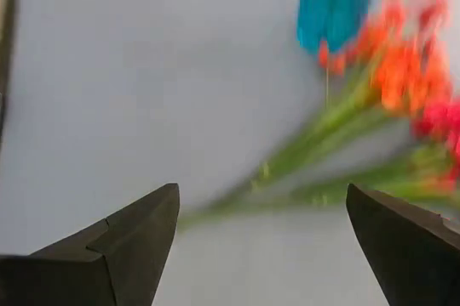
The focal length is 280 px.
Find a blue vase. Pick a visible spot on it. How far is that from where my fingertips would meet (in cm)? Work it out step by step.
Where the fingertips would meet: pixel (271, 197), depth ≈ 10.9 cm
Blue vase: pixel (329, 20), depth ≈ 24.1 cm
Ahead = object depth − fingertip depth = 24.1 − 10.9 = 13.2 cm
Right of the fingertips ≈ 6.4 cm
Down from the fingertips ≈ -13.3 cm
Distance = √(ahead² + right² + down²) = √(13.2² + 6.4² + (-13.3)²) = 19.8 cm
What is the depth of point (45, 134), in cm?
27.7
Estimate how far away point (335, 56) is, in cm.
26.8
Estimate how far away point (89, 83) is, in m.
0.294
